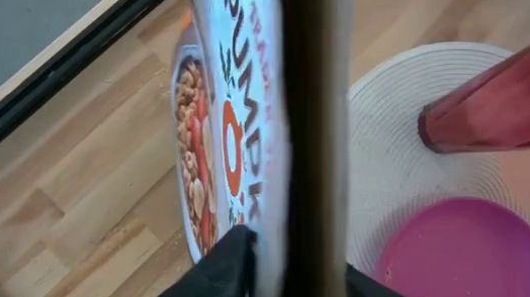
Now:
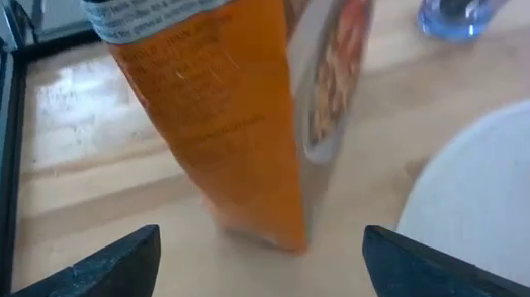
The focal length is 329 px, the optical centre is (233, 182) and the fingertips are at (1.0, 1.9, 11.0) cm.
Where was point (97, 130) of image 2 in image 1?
[56, 252]
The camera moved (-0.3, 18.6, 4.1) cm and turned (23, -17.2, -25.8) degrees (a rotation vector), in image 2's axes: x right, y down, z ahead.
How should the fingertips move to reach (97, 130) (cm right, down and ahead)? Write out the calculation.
In image 1: (56, 252)
Lens distortion: small
With the camera's turn undone = (56, 252) rotated by (-23, 17.2, 25.8) degrees = (112, 319)
Shift in y = 319 − 130 = 189 px
Pixels from centre = 319 − 182 = 137 px
Depth = (focal length × move down − pixels from centre × move ahead) / shift = (329 × 18.6 − 137 × 4.1) / 189 = (6119.4 − 561.7) / 189 = 5557.7 / 189 = 29.4 cm
Right of the camera ≈ -12.3 cm
Down from the camera ≈ -4.6 cm
Offset = (right, down, depth) − fingertips = (-12.3, -4.6, 29.4) − (1.0, 1.9, 11.0) = (-13.3, -6.5, 18.4) cm
Is that point where the fingertips would close? no
